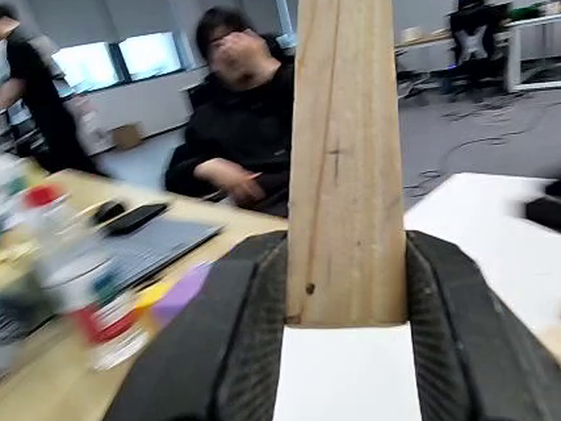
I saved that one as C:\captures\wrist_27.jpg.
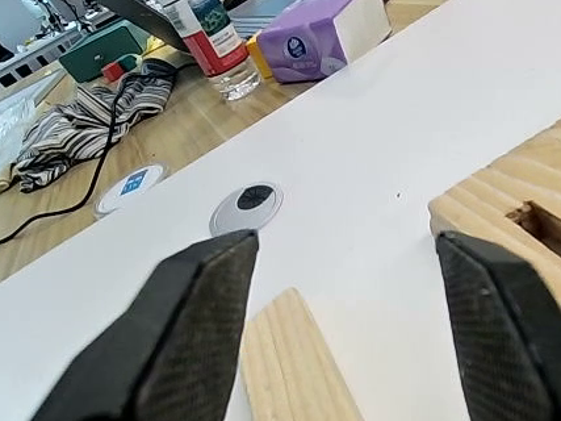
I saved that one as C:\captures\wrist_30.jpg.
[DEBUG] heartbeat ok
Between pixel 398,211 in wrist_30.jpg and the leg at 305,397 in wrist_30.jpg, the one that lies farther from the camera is pixel 398,211 in wrist_30.jpg.
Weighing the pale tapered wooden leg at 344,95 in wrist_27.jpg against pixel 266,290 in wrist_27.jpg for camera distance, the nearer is pixel 266,290 in wrist_27.jpg.
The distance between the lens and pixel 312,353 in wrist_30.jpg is 16.6 cm.
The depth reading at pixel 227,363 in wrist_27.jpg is 5.8 cm.
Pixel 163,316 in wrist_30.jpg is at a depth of 6.6 cm.
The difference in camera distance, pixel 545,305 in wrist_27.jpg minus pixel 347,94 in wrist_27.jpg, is 26.9 cm.
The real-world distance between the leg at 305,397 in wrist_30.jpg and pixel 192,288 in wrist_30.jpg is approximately 10.3 cm.
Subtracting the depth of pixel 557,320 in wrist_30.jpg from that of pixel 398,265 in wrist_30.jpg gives 12.7 cm.
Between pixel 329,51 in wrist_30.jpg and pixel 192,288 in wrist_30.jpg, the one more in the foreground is pixel 192,288 in wrist_30.jpg.
